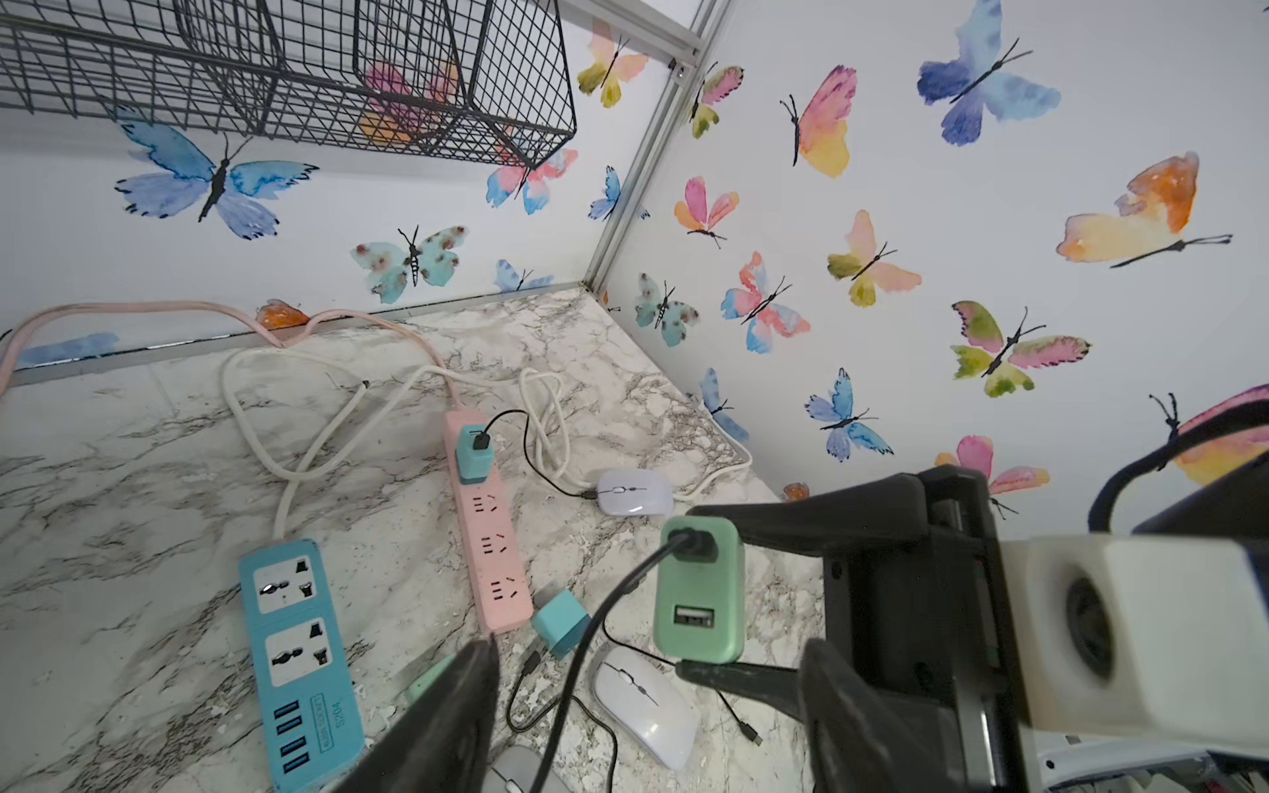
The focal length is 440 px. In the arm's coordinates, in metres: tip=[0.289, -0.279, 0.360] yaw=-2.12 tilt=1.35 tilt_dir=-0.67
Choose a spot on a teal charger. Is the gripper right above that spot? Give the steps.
Teal charger: pixel (472, 460)
Spot straight below the gripper: below the image
Offset right in the image ≈ -0.043 m
Offset up in the image ≈ 0.255 m
Image right, in the arm's axes = (cos(yaw), sin(yaw)) = (cos(-2.12), sin(-2.12)) = (-0.522, -0.853)
Image up, in the arm's axes = (-sin(yaw), cos(yaw)) = (0.853, -0.522)
Move = offset right * image right + offset up * image up = -0.043 * (-0.522, -0.853) + 0.255 * (0.853, -0.522) = (0.240, -0.096) m
New position = tip + move = (0.289, -0.279) + (0.240, -0.096) = (0.529, -0.375) m
Distance to move = sqrt(0.240^2 + (-0.096)^2) = 0.258 m
Lined up (within 0.02 m)? 0.258 >= 0.02, so no
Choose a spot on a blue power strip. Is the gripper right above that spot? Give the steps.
Blue power strip: pixel (298, 659)
Spot straight below the gripper: below the image
Offset right in the image ≈ -0.108 m
Offset up in the image ≈ 0.086 m
Image right, in the arm's axes = (cos(yaw), sin(yaw)) = (cos(-2.12), sin(-2.12)) = (-0.522, -0.853)
Image up, in the arm's axes = (-sin(yaw), cos(yaw)) = (0.853, -0.522)
Move = offset right * image right + offset up * image up = -0.108 * (-0.522, -0.853) + 0.086 * (0.853, -0.522) = (0.130, 0.047) m
New position = tip + move = (0.289, -0.279) + (0.130, 0.047) = (0.419, -0.232) m
Distance to move = sqrt(0.130^2 + 0.047^2) = 0.138 m
Lined up (within 0.02 m)? 0.138 >= 0.02, so no
